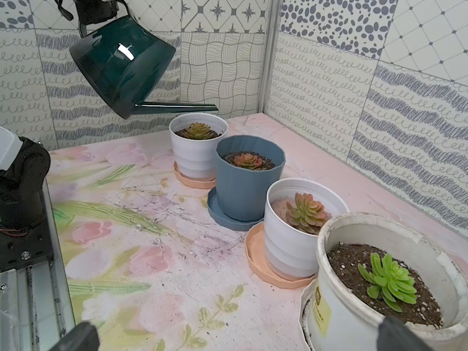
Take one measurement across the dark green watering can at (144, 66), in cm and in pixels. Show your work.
Physical size ~ 16.9 cm
Endpoints: (101, 98), (172, 46)
Size in pixels = sqrt((172 - 101)**2 + (98 - 46)**2) = 88 px
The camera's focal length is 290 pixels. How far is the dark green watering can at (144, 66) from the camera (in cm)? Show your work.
Depth = focal length * physical size / size in pixels = 290 * 16.9 / 88 = 55.7 cm
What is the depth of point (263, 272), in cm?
48.9
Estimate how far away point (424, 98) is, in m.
0.660
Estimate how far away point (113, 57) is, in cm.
54.5
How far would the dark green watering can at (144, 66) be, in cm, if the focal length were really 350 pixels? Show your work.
Depth = focal length * physical size / size in pixels = 350 * 16.9 / 88 = 67.2 cm
